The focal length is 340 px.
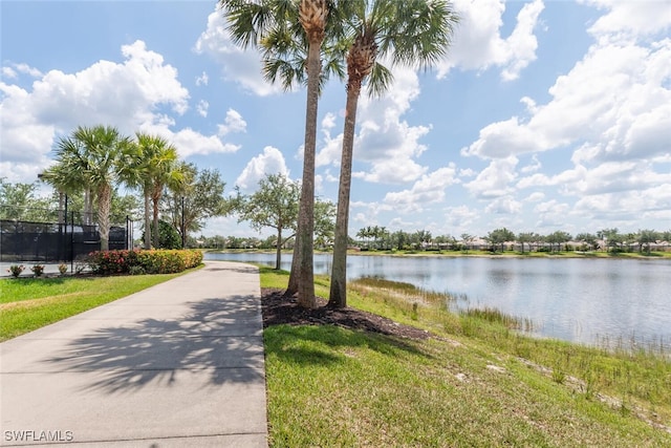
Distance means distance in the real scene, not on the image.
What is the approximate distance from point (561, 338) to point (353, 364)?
9.79 metres

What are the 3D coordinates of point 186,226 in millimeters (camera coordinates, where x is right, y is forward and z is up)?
(-13114, 30203, -184)

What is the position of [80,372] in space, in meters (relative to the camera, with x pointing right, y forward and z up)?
(-3.22, 4.34, -1.88)

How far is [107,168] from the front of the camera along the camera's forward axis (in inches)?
599

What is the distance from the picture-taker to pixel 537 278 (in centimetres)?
2958

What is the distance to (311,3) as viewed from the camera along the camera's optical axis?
28.8 feet

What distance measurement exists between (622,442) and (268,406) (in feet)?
13.1

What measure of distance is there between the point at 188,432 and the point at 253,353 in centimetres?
215

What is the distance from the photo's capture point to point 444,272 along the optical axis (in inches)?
1501

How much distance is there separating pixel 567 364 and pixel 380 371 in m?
6.17

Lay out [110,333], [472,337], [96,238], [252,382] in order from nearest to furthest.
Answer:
[252,382] < [110,333] < [472,337] < [96,238]

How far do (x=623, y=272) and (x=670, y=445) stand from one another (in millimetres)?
43286

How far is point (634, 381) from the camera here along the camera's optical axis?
7.44 m

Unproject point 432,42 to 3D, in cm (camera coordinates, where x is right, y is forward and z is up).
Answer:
(284, 1006, 530)

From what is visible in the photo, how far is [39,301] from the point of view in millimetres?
8812

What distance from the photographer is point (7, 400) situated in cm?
361

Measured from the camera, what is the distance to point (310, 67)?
909cm

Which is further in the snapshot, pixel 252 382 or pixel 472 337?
pixel 472 337

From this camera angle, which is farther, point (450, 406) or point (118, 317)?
point (118, 317)

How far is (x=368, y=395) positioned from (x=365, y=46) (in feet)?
29.7

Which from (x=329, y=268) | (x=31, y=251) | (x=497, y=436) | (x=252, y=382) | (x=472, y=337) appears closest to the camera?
(x=497, y=436)

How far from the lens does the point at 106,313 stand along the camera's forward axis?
770cm
